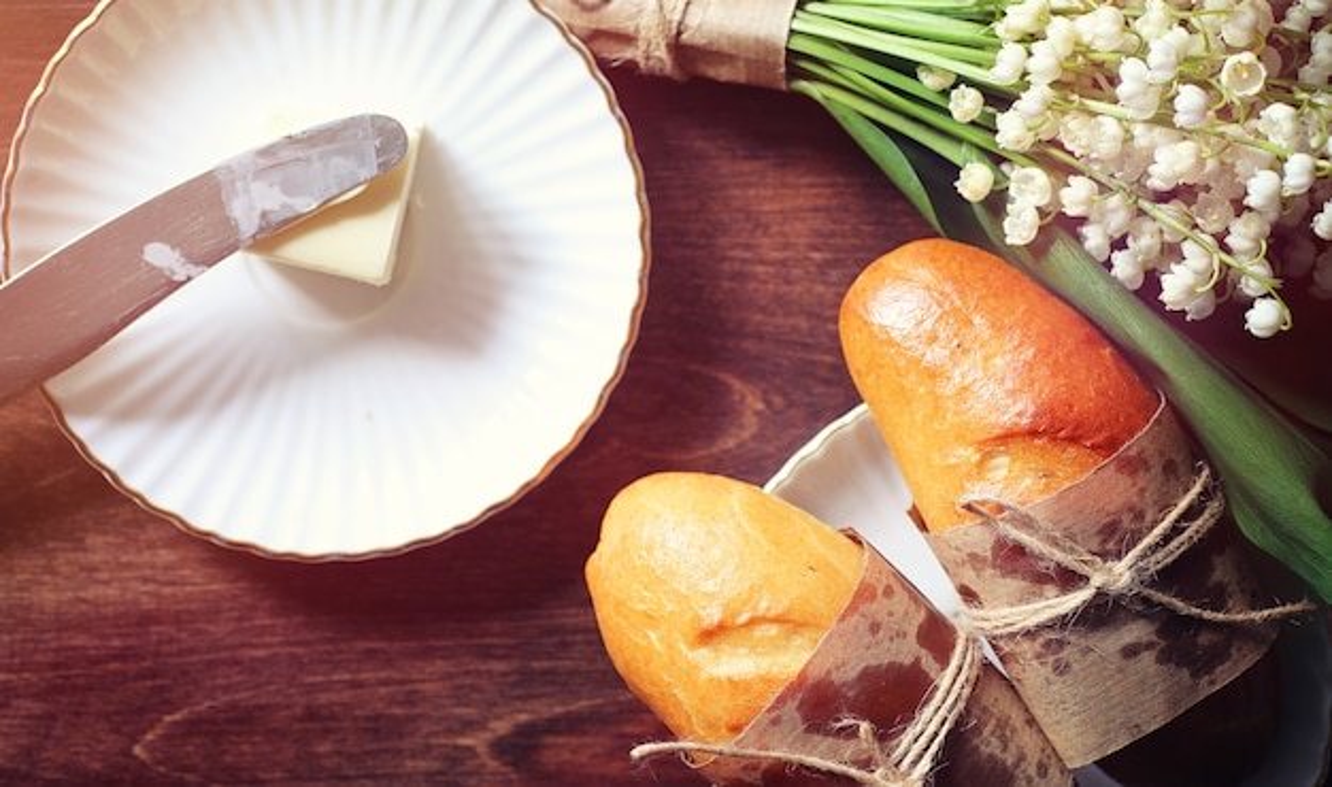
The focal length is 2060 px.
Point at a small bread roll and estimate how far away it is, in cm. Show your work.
Pixel: (984, 379)
Edges: (852, 290), (1107, 456)
Size in pixels = √((1107 - 852)² + (456 - 290)²) = 304 px
Real size ≈ 7.7 cm
Depth = focal length × real size / size in pixels = 2060 × 7.7 / 304 = 52.2 cm
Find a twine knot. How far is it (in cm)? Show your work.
Pixel: (1111, 571)
Edges: (967, 609), (1311, 605)
Size in pixels = √((1311 - 967)² + (609 - 605)²) = 344 px
Real size ≈ 8.6 cm
Depth = focal length × real size / size in pixels = 2060 × 8.6 / 344 = 51.5 cm
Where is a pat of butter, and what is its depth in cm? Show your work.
Pixel: (352, 228)
Edges: (286, 264), (415, 164)
Size in pixels = √((415 - 286)² + (264 - 164)²) = 163 px
Real size ≈ 4.2 cm
Depth = focal length × real size / size in pixels = 2060 × 4.2 / 163 = 53.1 cm
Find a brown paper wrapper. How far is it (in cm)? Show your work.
Pixel: (1116, 637)
Edges: (1094, 760), (1162, 407)
Size in pixels = √((1162 - 1094)² + (760 - 407)²) = 359 px
Real size ≈ 9.1 cm
Depth = focal length × real size / size in pixels = 2060 × 9.1 / 359 = 52.2 cm
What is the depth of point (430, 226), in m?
0.570
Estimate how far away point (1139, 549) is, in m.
0.511
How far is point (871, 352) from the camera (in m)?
0.528
